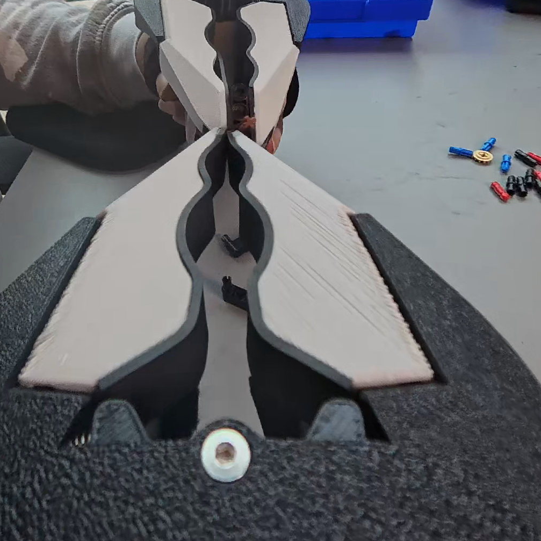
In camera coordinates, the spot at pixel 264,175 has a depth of 11 centimetres.
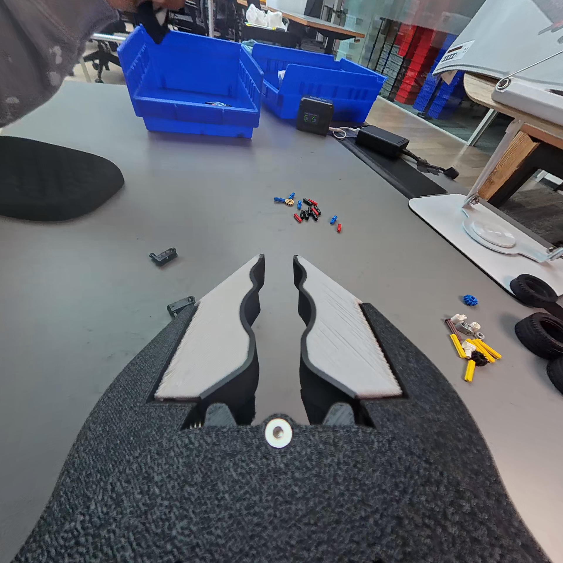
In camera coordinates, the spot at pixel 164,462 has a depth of 5 centimetres.
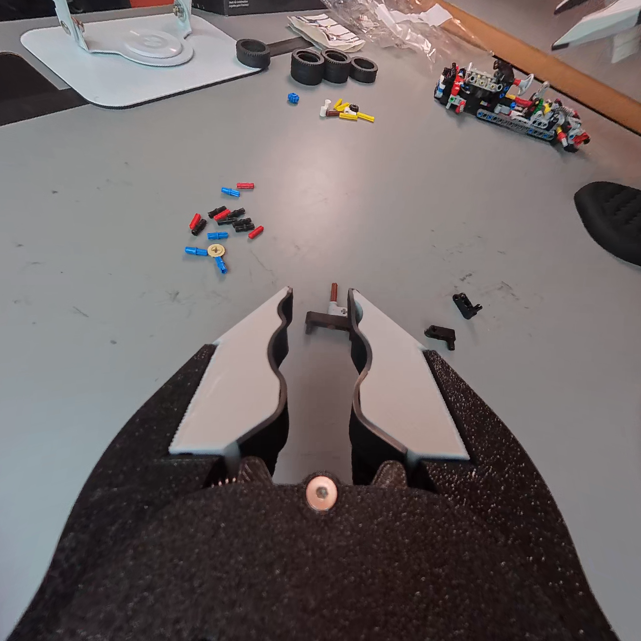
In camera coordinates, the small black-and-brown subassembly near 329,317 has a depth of 20 centimetres.
